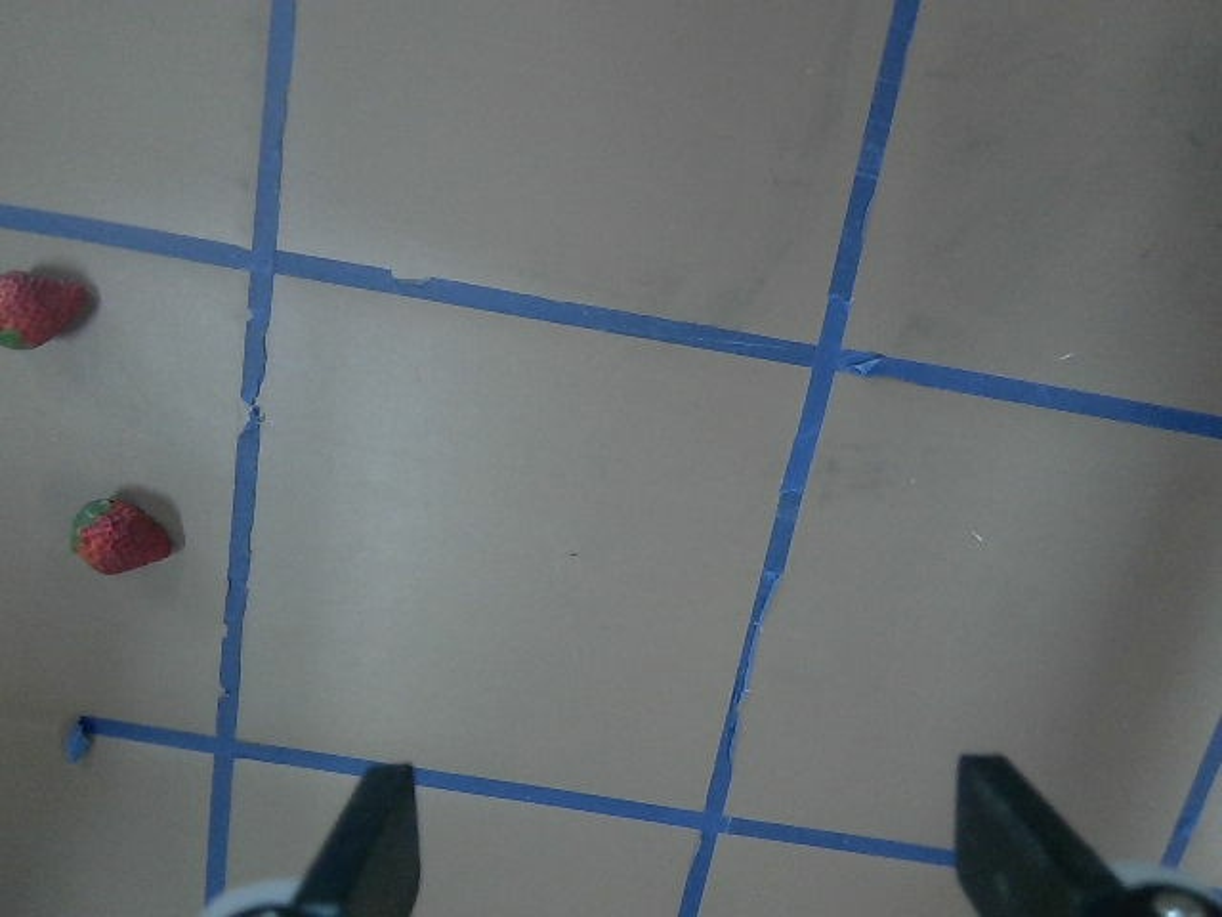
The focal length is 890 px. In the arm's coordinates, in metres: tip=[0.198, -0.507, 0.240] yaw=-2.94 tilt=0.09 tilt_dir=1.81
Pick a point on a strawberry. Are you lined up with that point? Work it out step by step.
Strawberry: pixel (117, 535)
Going straight down, the gripper lands at: (644, 486)
Error right in the image ≈ -0.225 m
Error up in the image ≈ -0.011 m
Image right, in the arm's axes = (cos(yaw), sin(yaw)) = (cos(-2.94), sin(-2.94)) = (-0.980, -0.200)
Image up, in the arm's axes = (-sin(yaw), cos(yaw)) = (0.200, -0.980)
Move = error right * image right + error up * image up = -0.225 * (-0.980, -0.200) + (-0.011) * (0.200, -0.980) = (0.218, 0.056) m
Goal = tip + move = (0.198, -0.507) + (0.218, 0.056) = (0.416, -0.451) m
Length of the move = sqrt(0.218^2 + 0.056^2) = 0.225 m
Lined up (within 0.02 m)? 0.225 >= 0.02, so no
